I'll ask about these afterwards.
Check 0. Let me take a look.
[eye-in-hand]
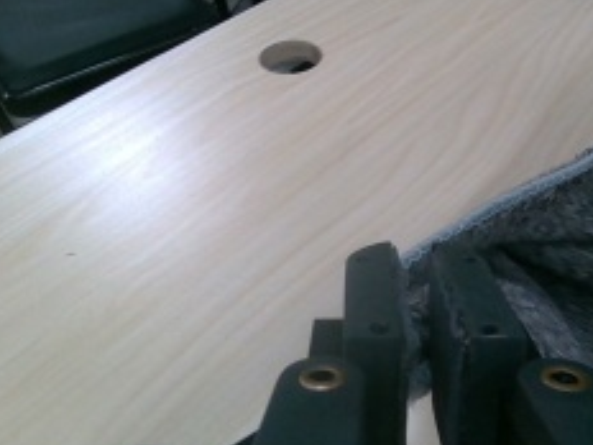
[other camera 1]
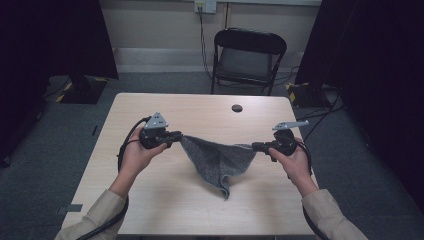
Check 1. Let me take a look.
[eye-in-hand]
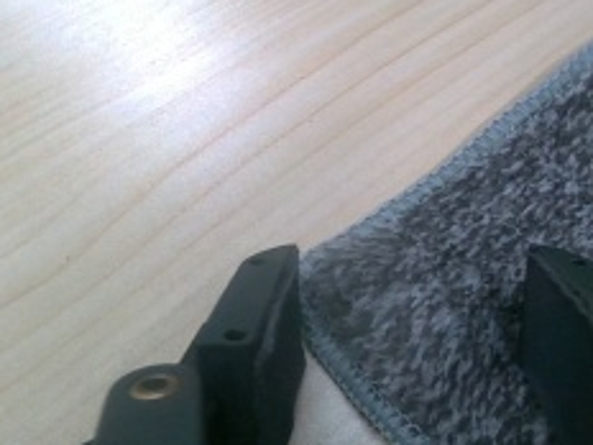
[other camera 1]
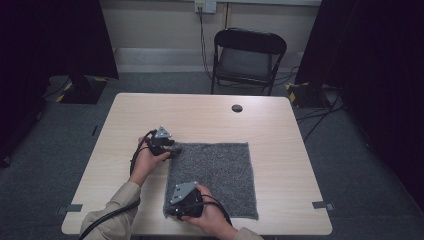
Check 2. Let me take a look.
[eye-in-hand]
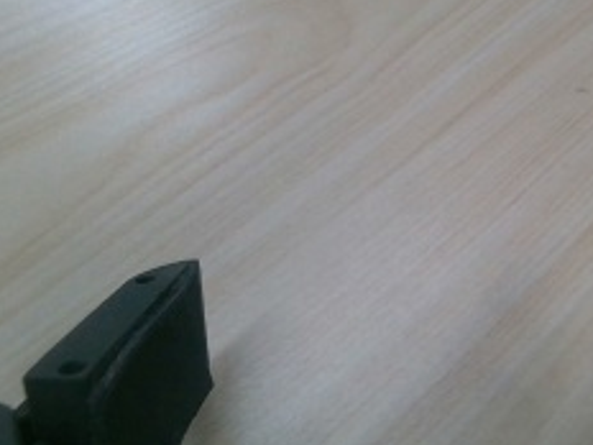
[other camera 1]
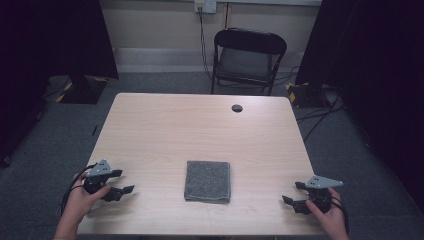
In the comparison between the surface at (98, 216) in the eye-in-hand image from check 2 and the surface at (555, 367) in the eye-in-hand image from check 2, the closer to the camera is the surface at (555, 367) in the eye-in-hand image from check 2.
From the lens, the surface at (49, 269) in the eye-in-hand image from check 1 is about 124 mm away.
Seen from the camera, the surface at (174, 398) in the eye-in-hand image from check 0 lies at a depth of 254 mm.
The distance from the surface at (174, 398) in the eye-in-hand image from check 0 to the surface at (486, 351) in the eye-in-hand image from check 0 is 208 mm.
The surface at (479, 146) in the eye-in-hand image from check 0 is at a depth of 351 mm.
